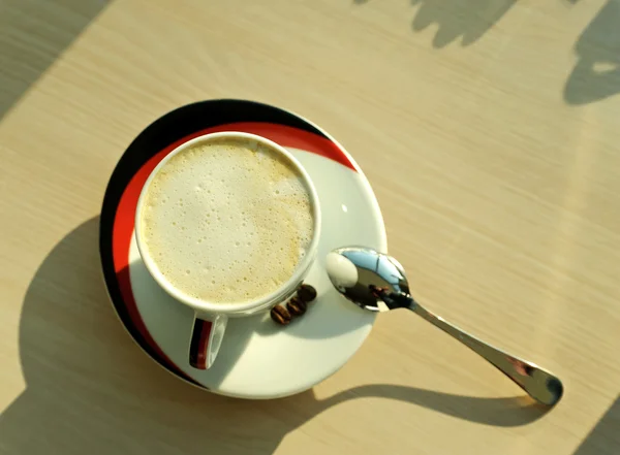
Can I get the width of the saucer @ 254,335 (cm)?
About 14.8 cm across.
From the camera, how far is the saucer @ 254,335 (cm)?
It's roughly 43.1 cm from the lens.
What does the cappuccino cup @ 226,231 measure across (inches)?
I'd estimate 3.4 in.
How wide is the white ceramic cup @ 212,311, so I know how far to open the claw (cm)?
About 7.8 cm, judging by the image.
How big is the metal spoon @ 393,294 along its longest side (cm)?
I'd guess 13.3 cm.
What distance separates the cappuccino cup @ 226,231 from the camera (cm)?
The depth is 41.3 cm.
